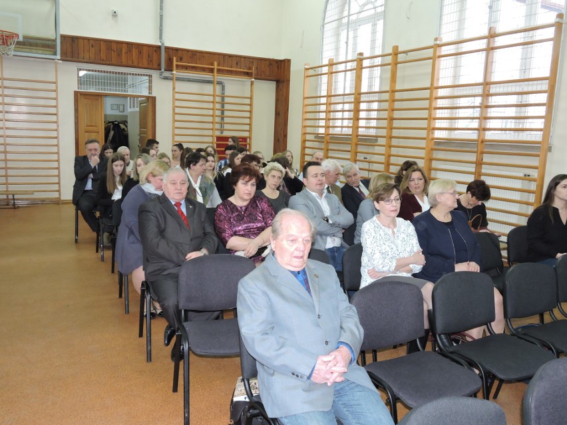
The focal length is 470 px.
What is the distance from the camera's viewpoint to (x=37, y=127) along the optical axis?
29.8 ft

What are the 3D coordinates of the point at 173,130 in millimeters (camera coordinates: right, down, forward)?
(-2303, -1712, 9891)

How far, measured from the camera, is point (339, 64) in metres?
9.02

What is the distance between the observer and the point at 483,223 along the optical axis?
4910mm

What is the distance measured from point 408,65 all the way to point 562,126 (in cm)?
277

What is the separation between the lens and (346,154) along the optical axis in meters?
9.09

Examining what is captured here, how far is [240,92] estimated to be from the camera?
10.6 metres

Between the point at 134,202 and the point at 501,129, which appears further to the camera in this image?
the point at 501,129

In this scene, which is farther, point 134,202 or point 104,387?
point 134,202

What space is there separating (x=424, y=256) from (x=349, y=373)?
5.11ft

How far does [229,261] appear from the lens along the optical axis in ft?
9.14

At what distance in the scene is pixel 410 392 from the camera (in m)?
2.07

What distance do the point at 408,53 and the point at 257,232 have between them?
513 centimetres

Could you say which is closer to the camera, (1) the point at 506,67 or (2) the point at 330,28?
(1) the point at 506,67

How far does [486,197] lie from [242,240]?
2.51m

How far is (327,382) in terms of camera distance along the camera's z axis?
1.84 metres

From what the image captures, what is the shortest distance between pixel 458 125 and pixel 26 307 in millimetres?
5739

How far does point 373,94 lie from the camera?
327 inches

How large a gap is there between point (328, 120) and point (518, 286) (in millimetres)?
6824

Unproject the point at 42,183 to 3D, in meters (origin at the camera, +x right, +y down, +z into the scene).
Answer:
(-4.65, -0.55, 9.13)

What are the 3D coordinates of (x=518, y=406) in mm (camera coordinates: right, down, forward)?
(1370, 1128, 2754)

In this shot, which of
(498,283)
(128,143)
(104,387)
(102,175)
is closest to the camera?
(104,387)

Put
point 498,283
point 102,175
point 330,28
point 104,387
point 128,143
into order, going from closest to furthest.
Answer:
point 104,387, point 498,283, point 102,175, point 330,28, point 128,143
